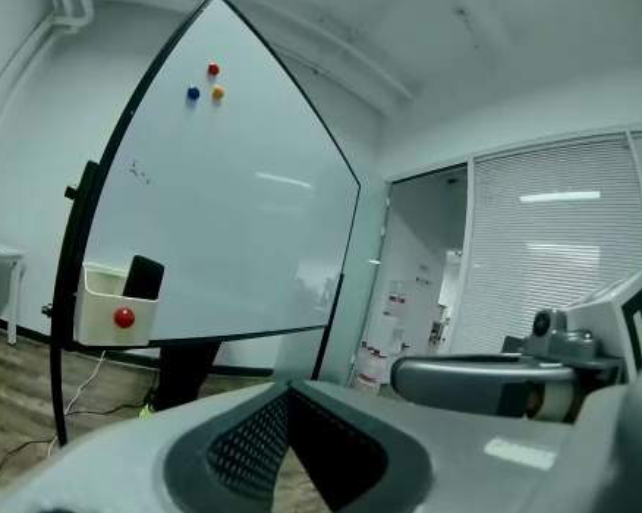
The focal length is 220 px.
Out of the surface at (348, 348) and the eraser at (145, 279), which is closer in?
eraser at (145, 279)
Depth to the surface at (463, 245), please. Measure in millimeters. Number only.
1634
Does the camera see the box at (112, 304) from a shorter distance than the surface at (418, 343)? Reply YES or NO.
YES
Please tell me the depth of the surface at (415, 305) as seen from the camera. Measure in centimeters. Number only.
280.3
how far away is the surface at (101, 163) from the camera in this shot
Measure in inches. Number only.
9.8
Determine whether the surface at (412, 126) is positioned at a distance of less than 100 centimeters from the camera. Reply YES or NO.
NO
